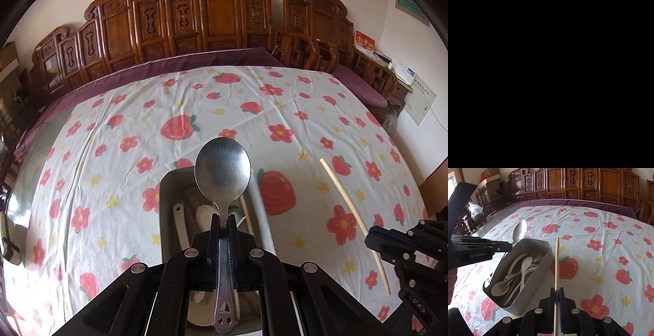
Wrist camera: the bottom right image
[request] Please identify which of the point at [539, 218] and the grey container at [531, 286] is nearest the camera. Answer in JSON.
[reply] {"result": "grey container at [531, 286]"}
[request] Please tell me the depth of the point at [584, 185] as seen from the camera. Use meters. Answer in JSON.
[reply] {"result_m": 0.999}
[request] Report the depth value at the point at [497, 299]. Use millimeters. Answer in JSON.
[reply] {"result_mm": 219}
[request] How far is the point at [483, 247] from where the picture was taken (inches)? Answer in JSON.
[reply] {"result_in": 4.4}
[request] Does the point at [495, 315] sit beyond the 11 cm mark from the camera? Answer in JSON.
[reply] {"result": true}
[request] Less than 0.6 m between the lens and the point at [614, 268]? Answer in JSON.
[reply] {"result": true}
